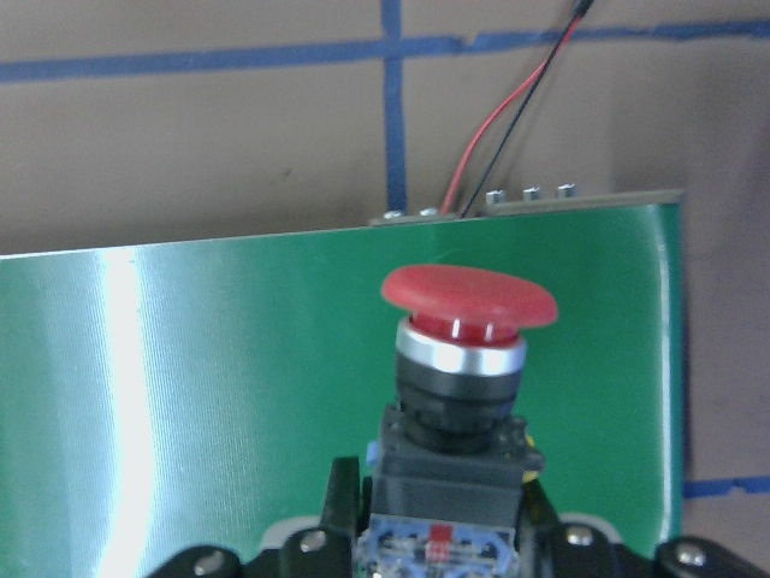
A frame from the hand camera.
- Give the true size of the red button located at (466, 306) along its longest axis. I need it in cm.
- In real life, the red button located at (466, 306) is about 4.3 centimeters long.
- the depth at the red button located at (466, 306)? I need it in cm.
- The depth of the red button located at (466, 306) is 12.8 centimeters.
